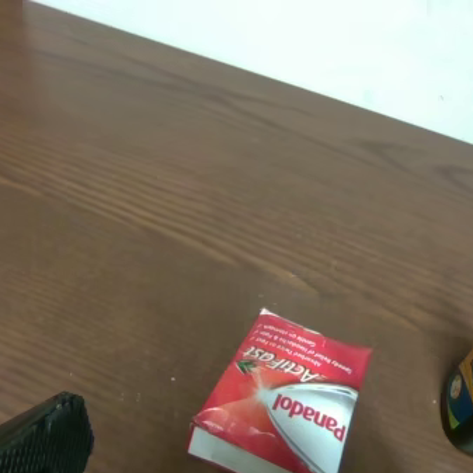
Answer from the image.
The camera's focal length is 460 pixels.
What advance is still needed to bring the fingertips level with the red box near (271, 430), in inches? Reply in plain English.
The axial distance from the jaws to the red box near (271, 430) is 3.4 inches.
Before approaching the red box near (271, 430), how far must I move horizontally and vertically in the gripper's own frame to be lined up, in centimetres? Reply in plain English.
In the tool frame, pointing the fingers straight at the red box near (271, 430) calls for a shift of 1.1 centimetres left and 9.8 centimetres down.
